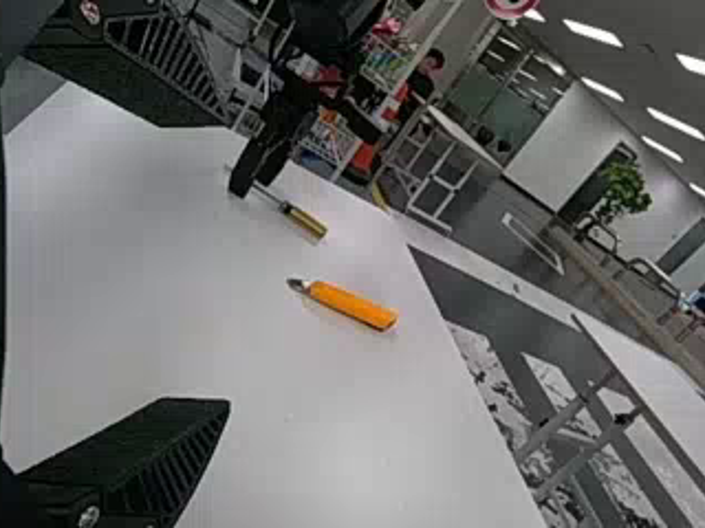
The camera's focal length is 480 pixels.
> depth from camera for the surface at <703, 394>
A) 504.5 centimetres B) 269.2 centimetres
A) 504.5 centimetres
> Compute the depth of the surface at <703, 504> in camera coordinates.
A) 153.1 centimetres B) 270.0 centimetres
B) 270.0 centimetres
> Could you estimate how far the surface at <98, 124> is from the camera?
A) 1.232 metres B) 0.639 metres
B) 0.639 metres
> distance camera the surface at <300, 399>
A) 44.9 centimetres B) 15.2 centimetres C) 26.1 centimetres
A) 44.9 centimetres
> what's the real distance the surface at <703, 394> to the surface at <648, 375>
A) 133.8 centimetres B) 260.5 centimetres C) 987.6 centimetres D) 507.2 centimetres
D) 507.2 centimetres
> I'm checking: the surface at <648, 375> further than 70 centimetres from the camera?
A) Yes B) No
A) Yes
